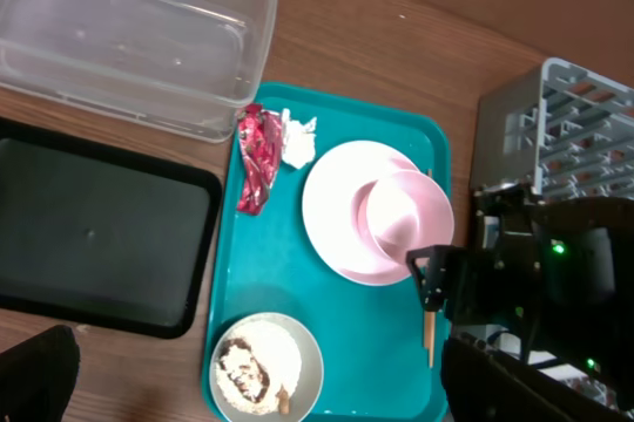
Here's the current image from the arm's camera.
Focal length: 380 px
Teleop check — nudging the hand 10 cm forward, would it still be short of the black tray near x=68, y=230? True or false?
=> True
I need to center on the black tray near x=68, y=230. Shift left or right?
=> Left
